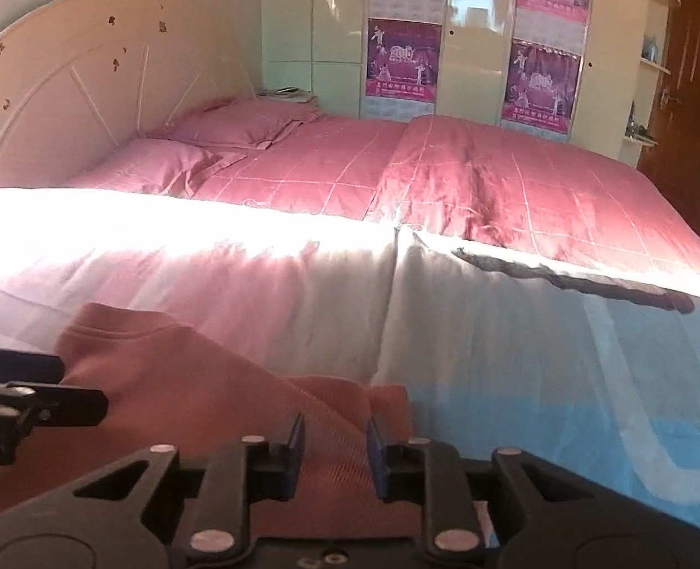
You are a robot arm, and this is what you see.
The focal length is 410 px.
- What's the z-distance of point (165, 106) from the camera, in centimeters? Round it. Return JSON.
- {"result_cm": 140}
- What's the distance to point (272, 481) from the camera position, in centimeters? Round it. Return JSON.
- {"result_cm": 8}
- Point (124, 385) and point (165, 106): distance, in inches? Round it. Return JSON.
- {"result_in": 61}
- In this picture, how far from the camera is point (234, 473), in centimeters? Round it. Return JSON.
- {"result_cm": 7}
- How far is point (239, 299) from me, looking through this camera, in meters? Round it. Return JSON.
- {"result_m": 0.27}
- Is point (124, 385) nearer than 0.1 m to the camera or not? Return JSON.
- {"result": false}
